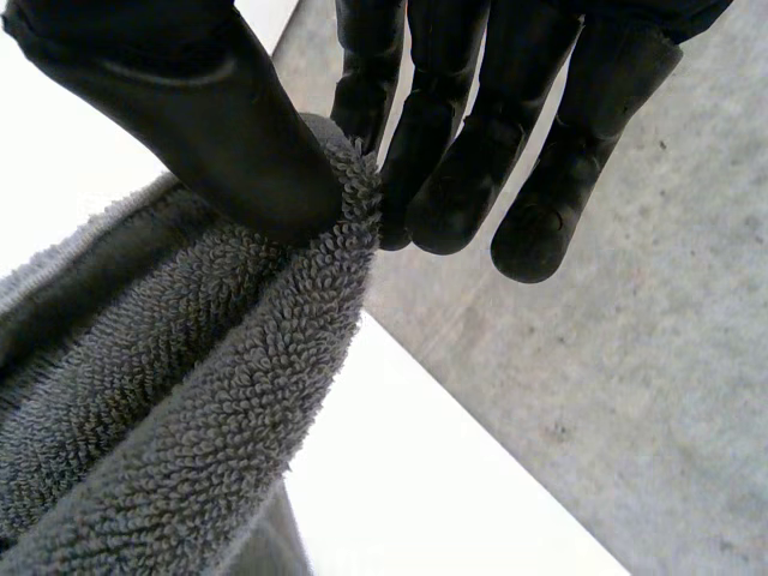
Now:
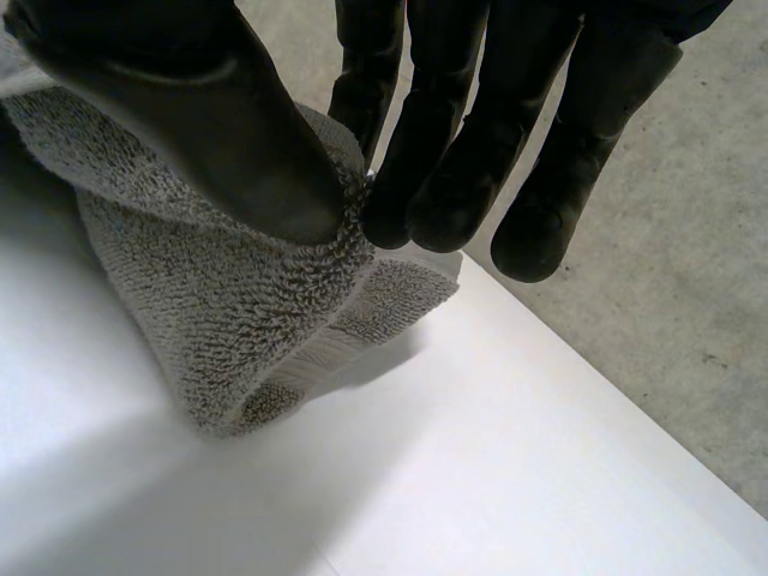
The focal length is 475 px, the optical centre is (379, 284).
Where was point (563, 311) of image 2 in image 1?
[562, 475]
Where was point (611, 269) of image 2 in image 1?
[610, 435]
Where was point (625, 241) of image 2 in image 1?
[623, 407]
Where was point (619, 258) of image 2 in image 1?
[618, 425]
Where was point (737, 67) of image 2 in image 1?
[724, 240]
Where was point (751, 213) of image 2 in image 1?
[756, 389]
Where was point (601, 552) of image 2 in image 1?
out of view
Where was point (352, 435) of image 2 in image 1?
out of view
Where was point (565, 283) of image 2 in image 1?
[563, 446]
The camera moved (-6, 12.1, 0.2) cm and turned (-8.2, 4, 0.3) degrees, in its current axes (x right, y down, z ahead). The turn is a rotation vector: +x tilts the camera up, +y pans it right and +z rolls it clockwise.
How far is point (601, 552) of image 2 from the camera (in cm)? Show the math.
Match in image 1: out of view, so can't triangulate
Depth ~ 30.8 cm
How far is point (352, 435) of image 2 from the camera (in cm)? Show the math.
Match in image 1: out of view, so can't triangulate
Depth ~ 25.4 cm
